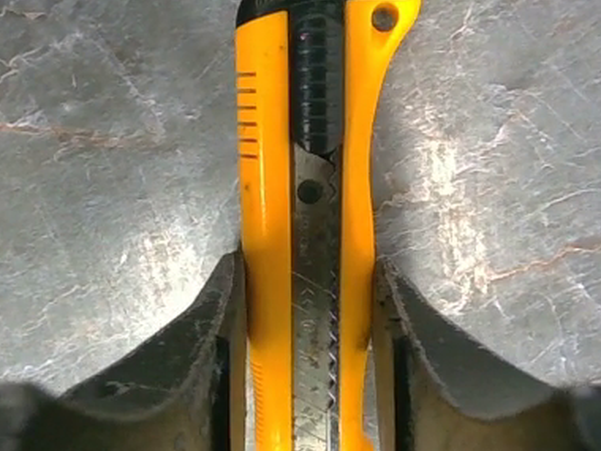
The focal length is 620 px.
> The surface at column 370, row 415 further away than the surface at column 380, row 64?
no
> the depth at the surface at column 2, row 32?
~148 mm
> distance the surface at column 60, row 19 and the surface at column 370, row 415
~125 mm
